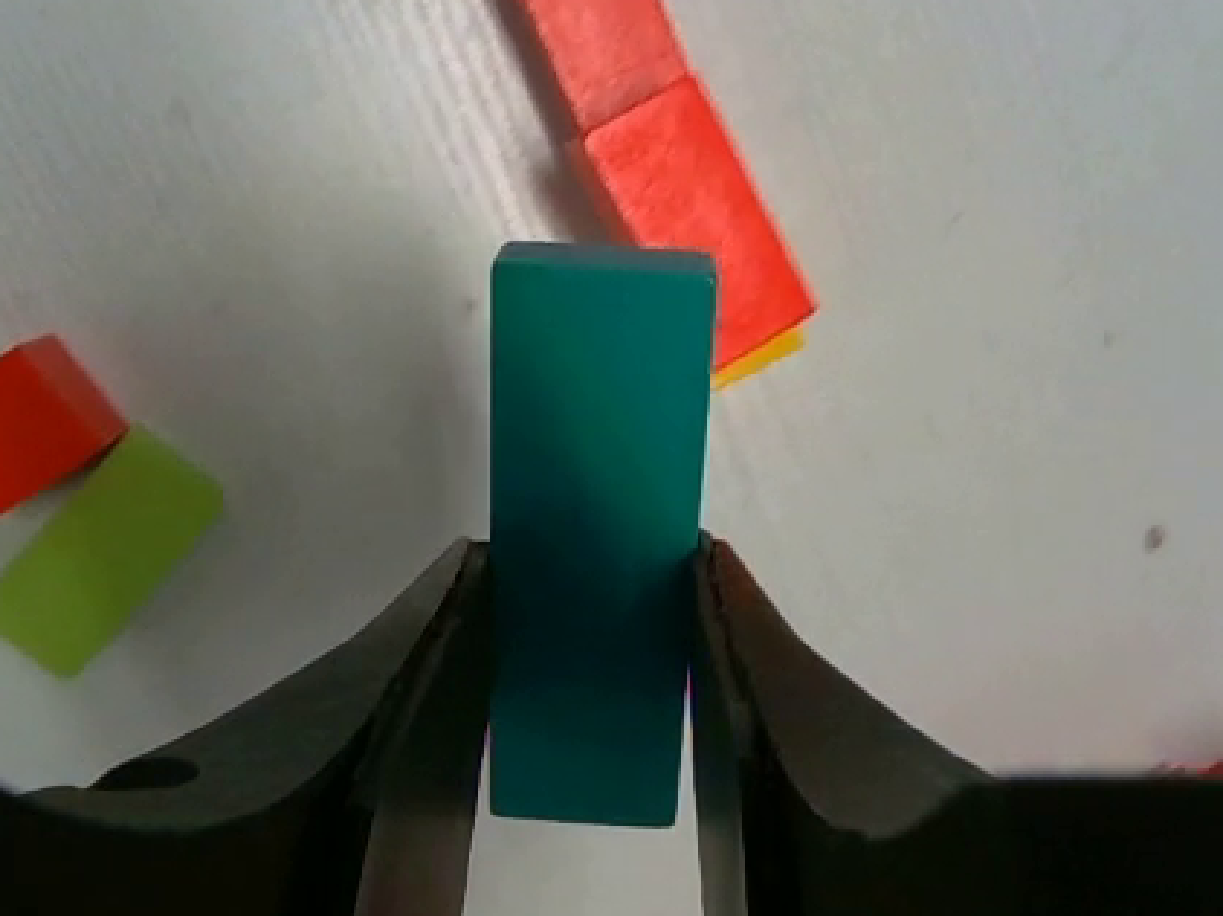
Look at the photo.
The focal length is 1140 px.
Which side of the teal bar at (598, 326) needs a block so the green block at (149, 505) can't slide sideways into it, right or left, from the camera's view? left
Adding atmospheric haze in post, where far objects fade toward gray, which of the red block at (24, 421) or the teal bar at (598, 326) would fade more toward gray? the red block
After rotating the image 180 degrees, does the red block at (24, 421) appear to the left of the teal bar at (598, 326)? no
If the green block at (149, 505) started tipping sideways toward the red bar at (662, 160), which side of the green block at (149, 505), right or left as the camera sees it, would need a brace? right
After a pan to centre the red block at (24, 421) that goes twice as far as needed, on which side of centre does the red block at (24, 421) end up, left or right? right
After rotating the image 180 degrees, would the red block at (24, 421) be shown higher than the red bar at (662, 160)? yes
